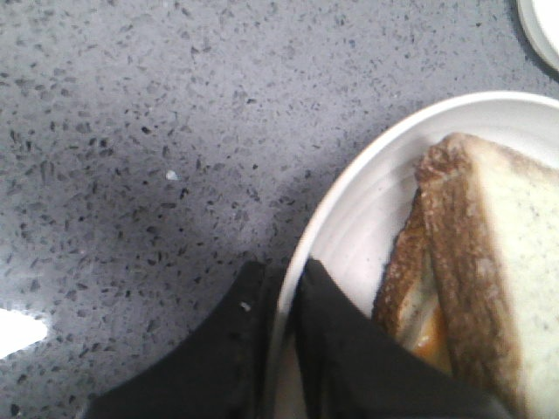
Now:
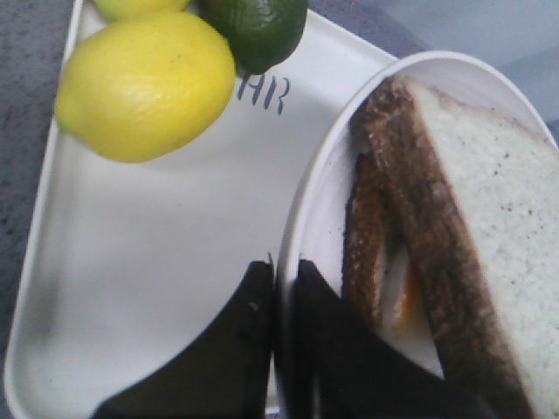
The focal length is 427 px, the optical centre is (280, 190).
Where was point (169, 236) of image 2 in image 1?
out of view
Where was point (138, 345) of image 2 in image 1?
out of view
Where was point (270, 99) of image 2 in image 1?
out of view
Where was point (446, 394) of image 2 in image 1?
on the gripper
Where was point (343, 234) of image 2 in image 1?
moved
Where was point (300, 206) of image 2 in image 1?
moved
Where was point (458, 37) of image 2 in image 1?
out of view
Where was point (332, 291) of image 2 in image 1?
on the gripper
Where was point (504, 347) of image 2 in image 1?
out of view
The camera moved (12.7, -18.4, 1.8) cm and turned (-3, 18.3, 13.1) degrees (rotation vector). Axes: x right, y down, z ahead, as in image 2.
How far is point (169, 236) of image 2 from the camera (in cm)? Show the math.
Same point in image 1: out of view, so can't triangulate
Depth by eye ≈ 23.8 cm
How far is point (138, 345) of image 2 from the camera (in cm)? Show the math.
Same point in image 1: out of view, so can't triangulate
Depth by eye ≈ 21.5 cm
